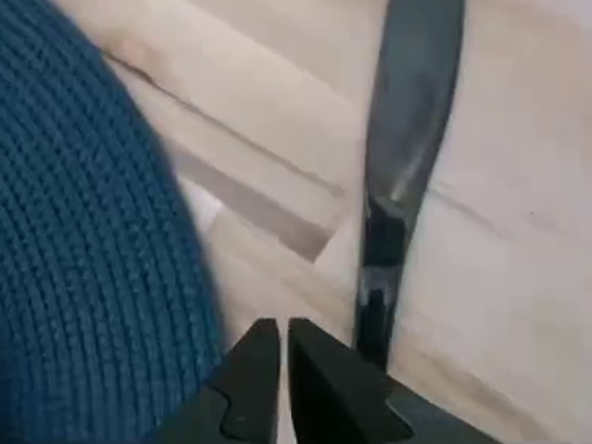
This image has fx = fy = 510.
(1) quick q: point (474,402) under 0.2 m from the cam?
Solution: Yes
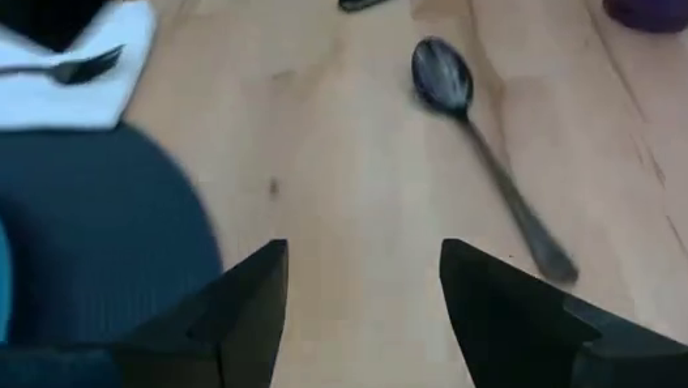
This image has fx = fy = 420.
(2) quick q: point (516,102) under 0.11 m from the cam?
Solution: No
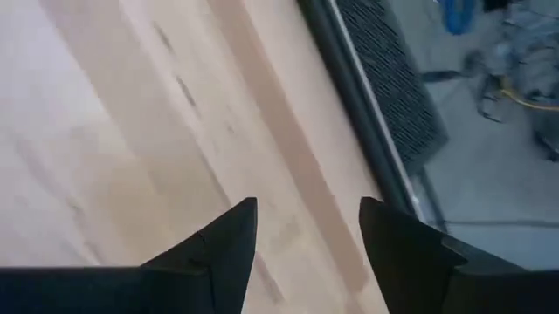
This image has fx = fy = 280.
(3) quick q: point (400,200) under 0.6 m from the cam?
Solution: Yes
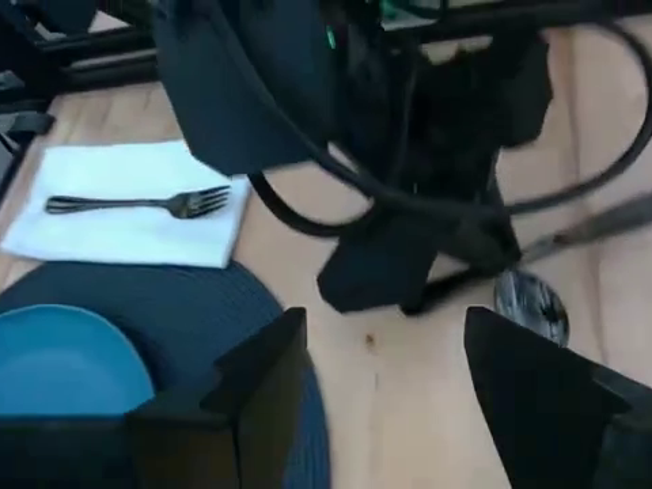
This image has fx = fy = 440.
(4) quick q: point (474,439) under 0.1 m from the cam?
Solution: No
